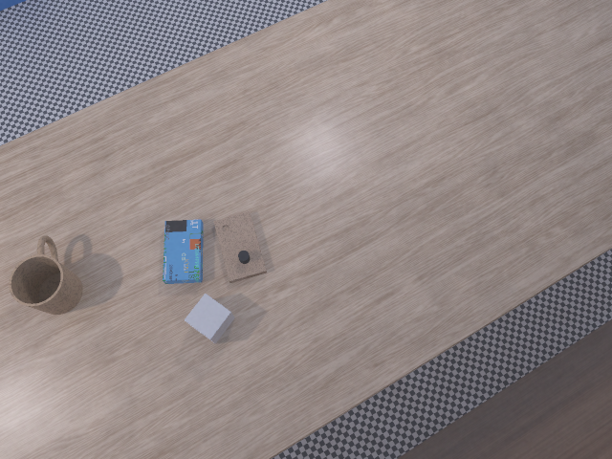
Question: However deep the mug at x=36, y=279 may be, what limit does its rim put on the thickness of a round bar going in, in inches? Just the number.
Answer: 2.8

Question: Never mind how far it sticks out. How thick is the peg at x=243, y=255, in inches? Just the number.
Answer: 0.7

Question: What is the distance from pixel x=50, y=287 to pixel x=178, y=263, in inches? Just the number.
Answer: 8.3

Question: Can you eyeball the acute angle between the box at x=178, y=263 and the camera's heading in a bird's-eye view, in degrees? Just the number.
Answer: 6

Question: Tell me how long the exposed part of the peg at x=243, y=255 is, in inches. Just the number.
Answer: 0.7

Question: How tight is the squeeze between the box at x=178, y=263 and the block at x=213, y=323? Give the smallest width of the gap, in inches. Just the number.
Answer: 1.3

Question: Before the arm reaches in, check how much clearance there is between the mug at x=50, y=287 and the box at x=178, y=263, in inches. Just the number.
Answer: 5.2

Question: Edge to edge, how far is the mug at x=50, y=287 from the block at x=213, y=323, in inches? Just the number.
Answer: 7.1

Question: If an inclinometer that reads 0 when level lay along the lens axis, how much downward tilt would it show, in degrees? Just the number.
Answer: 70

